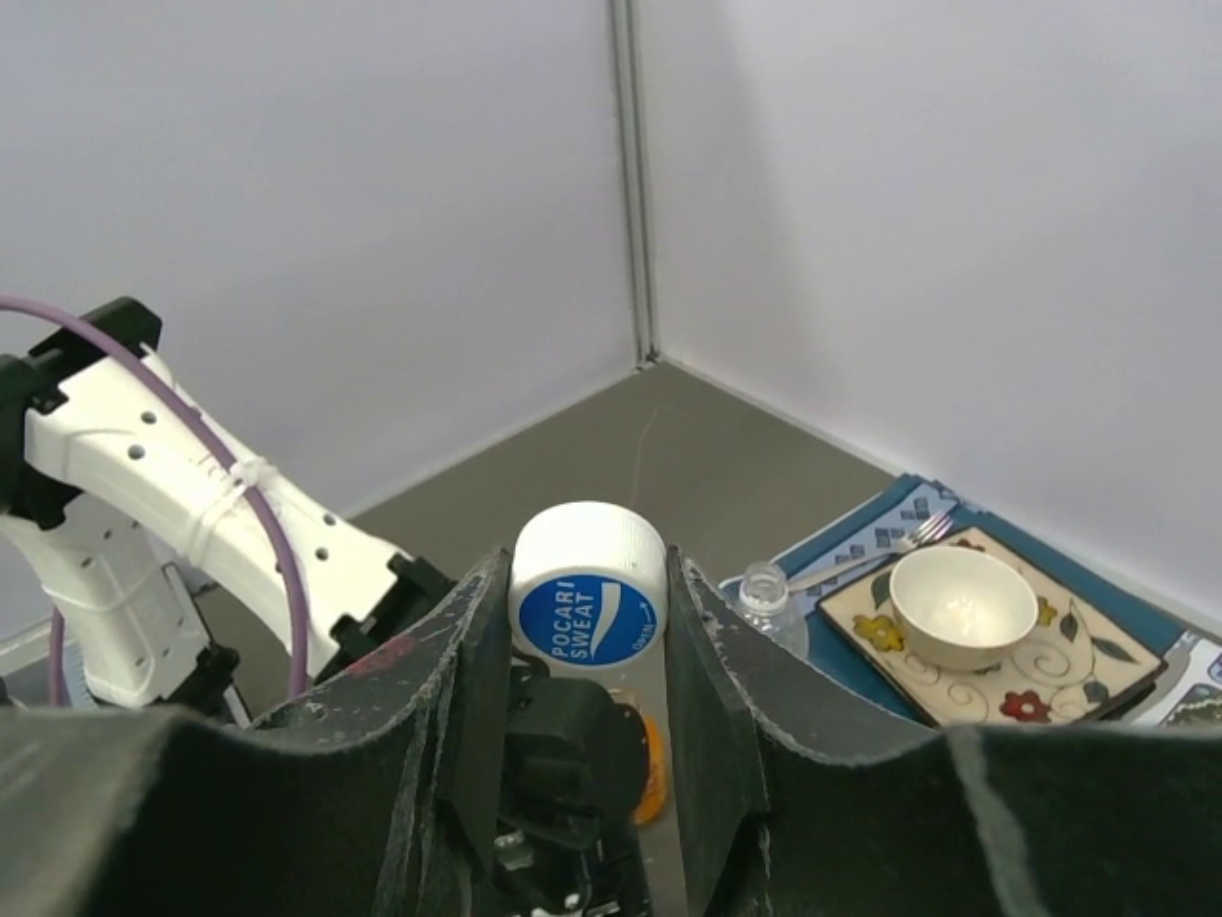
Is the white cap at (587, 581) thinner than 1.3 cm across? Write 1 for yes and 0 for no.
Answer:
0
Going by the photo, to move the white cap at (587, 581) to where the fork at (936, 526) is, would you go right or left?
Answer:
right
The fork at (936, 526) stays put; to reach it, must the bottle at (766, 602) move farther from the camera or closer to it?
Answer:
farther
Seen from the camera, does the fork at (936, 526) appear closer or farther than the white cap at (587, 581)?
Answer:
farther
